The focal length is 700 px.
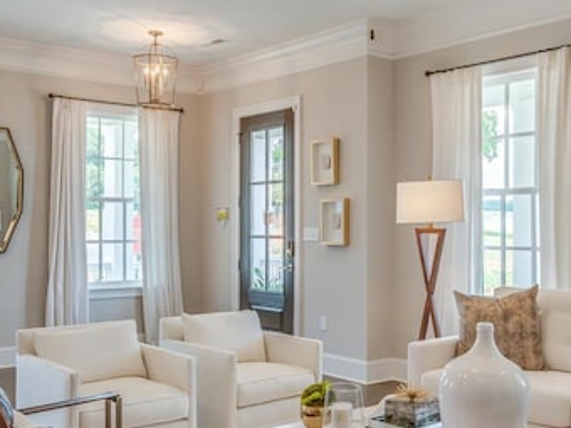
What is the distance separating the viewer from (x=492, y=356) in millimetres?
2617

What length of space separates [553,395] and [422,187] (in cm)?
172

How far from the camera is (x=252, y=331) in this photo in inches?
183

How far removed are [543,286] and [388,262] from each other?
148cm

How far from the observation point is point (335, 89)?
621cm

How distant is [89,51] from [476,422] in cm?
562

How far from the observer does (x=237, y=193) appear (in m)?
7.25

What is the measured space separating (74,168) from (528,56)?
14.0ft

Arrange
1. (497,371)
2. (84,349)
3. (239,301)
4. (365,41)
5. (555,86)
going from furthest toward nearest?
1. (239,301)
2. (365,41)
3. (555,86)
4. (84,349)
5. (497,371)

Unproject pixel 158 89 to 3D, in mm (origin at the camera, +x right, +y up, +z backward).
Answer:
(-1062, 1041, -5875)

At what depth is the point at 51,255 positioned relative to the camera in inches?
263

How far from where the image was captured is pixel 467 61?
556 centimetres

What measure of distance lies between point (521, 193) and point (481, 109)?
2.37 ft

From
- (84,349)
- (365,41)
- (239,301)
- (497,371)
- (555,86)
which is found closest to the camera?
(497,371)

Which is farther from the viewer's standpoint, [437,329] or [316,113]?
[316,113]

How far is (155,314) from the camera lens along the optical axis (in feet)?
23.8

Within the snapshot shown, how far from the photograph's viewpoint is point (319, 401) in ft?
9.43

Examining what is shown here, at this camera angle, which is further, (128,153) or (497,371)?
(128,153)

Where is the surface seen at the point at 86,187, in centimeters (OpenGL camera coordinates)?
(-200, 27, -704)

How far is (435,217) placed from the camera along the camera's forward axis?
4733 millimetres

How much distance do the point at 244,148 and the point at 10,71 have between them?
2329mm

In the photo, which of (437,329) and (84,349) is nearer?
(84,349)

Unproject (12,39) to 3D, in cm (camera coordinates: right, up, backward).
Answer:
(-251, 160, -648)
